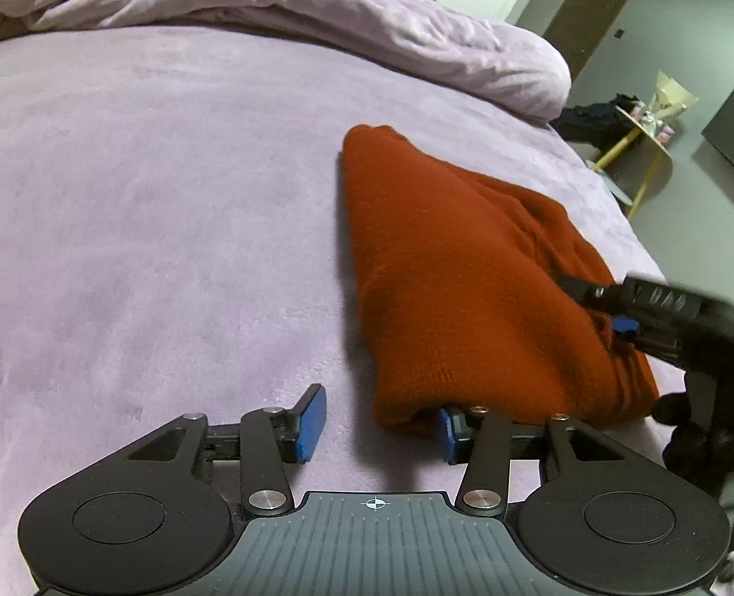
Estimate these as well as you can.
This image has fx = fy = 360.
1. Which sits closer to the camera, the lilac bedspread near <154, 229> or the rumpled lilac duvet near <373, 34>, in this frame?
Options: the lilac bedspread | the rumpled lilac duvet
the lilac bedspread
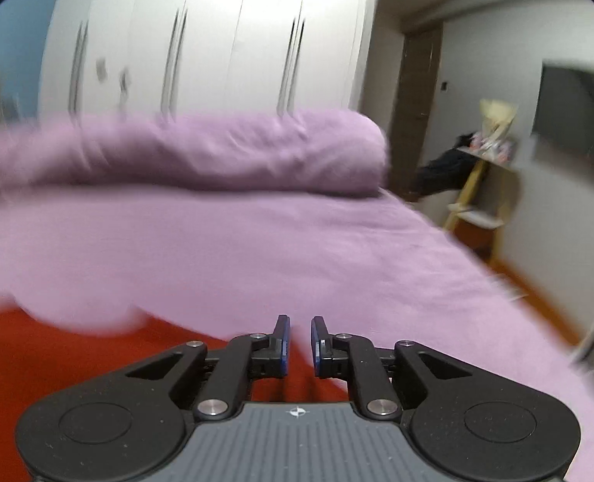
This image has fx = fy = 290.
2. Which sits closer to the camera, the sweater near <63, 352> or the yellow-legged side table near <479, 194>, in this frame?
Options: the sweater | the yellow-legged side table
the sweater
